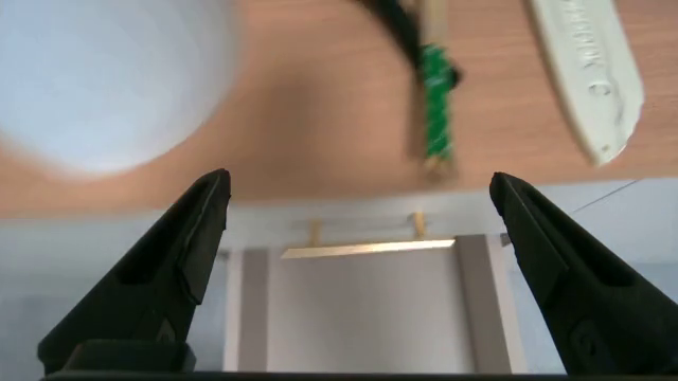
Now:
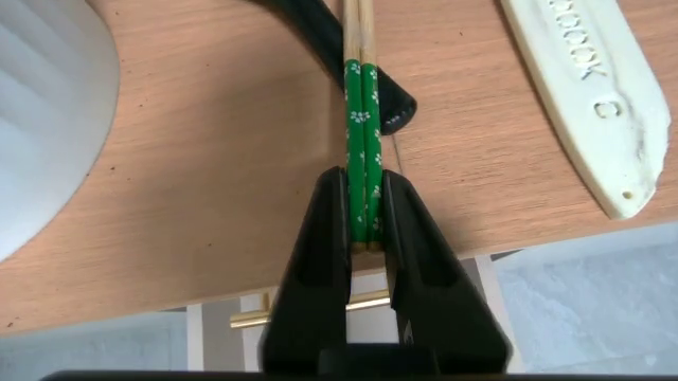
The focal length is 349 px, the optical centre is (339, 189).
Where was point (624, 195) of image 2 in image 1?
[603, 148]
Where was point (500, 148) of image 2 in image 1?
[520, 113]
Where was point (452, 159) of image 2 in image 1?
[484, 117]
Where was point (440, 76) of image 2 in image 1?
[480, 60]
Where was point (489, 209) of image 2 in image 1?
[508, 152]
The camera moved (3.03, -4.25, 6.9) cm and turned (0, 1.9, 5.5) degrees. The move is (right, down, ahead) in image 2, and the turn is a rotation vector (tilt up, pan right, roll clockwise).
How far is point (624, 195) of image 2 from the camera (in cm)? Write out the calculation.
In image 1: (603, 148)
Lens distortion: small
Corrected for the turn = (603, 148) rotated by (0, -1.9, -5.5) degrees = (580, 125)
Shift in y = 125 - 195 = -70 px
Pixels from centre = 125 - 189 = -64 px
Depth = (focal length * move down - pixels from centre * move ahead) / shift = (349 * (-4.25) - (-64) * 6.9) / (-70) = (-1483.25 - (-441.6)) / (-70) = -1041.65 / (-70) = 14.9 cm
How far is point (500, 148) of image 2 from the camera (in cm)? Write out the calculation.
In image 1: (520, 113)
Lens distortion: small
Corrected for the turn = (520, 113) rotated by (0, -1.9, -5.5) degrees = (498, 98)
Shift in y = 98 - 148 = -50 px
Pixels from centre = 98 - 189 = -91 px
Depth = (focal length * move down - pixels from centre * move ahead) / shift = (349 * (-4.25) - (-91) * 6.9) / (-50) = (-1483.25 - (-627.9)) / (-50) = -855.35 / (-50) = 17.1 cm
